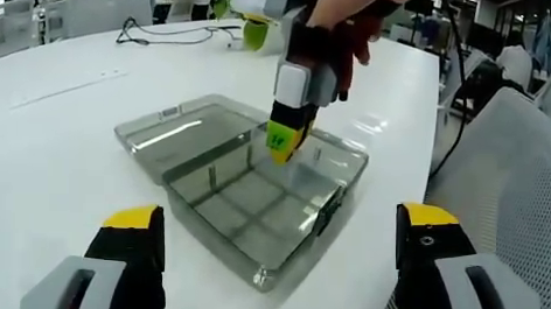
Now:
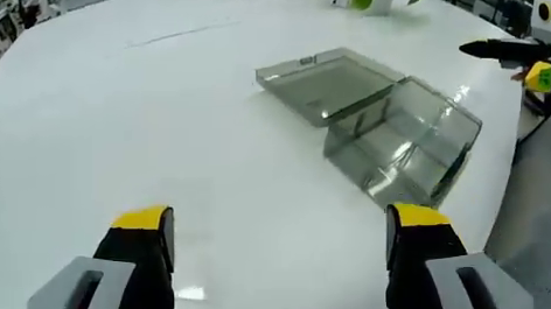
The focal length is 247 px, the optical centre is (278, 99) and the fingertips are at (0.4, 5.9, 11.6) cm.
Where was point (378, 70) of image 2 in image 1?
[248, 114]
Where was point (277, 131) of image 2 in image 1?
[131, 188]
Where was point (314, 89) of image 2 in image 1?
[171, 142]
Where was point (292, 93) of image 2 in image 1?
[146, 149]
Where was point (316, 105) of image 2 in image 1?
[165, 161]
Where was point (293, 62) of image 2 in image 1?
[155, 114]
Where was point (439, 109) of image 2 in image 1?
[314, 147]
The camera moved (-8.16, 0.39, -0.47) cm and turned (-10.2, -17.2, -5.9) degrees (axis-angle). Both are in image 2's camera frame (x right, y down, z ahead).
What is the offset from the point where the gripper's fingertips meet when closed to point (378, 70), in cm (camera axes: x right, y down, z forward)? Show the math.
In image 1: (248, 114)
Lens distortion: too large to triangulate
Depth by eye ~ 32.0 cm
Right of the camera ~ 13.9 cm
Down from the camera ~ -4.1 cm
Offset = (right, down, depth) - fingertips = (13.9, -4.1, 32.0) - (0.4, 5.9, 11.6) = (13.5, -10.0, 20.4) cm
Is that point where the fingertips would close? no
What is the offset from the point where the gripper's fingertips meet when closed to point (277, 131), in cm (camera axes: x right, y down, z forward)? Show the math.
In image 1: (131, 188)
Lens distortion: too large to triangulate
Depth by eye ~ 25.6 cm
Right of the camera = (x - centre x) * depth / focal length = (277 - 278) * 25.6 / 247 = -0.1 cm
Down from the camera = (y - centre y) * depth / focal length = (131 - 99) * 25.6 / 247 = 3.3 cm
Offset = (right, down, depth) - fingertips = (-0.1, 3.3, 25.6) - (0.4, 5.9, 11.6) = (-0.5, -2.6, 14.0) cm
Is that point where the fingertips would close? no
